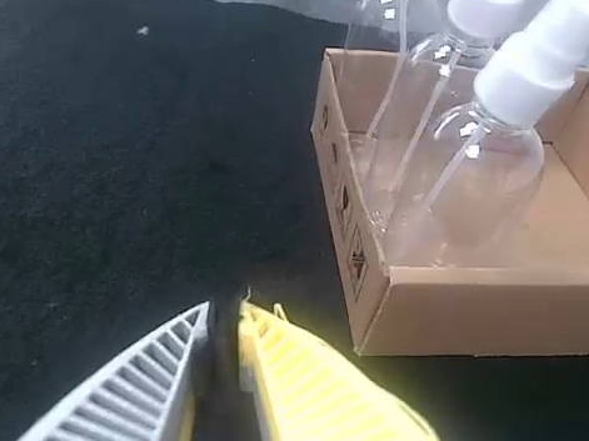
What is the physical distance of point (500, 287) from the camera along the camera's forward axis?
0.676 ft

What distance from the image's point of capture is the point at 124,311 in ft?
0.741

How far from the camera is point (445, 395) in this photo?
226mm

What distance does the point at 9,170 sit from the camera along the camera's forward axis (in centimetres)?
26.8

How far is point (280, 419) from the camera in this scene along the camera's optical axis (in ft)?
0.312

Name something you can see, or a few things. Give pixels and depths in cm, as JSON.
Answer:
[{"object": "box", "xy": [514, 310], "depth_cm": 21.7}]

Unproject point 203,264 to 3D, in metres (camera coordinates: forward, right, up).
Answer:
(0.249, -0.040, -0.019)

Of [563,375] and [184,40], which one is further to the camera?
[184,40]

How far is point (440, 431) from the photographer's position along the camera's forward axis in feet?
0.707

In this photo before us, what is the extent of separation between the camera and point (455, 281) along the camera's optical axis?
202 millimetres

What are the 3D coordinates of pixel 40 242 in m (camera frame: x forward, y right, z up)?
(0.242, -0.109, -0.010)

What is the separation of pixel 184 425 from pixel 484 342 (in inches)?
6.33

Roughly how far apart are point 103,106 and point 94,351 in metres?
0.155

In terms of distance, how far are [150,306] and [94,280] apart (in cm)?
2.7

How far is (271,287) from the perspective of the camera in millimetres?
247

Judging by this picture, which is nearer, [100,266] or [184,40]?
[100,266]

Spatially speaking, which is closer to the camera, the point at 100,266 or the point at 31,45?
the point at 100,266

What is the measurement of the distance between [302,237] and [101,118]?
131mm
